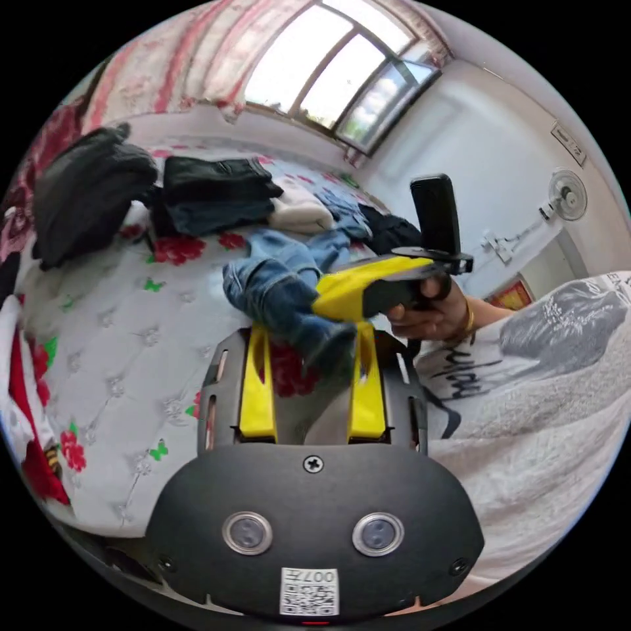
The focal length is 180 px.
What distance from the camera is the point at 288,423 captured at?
315 millimetres
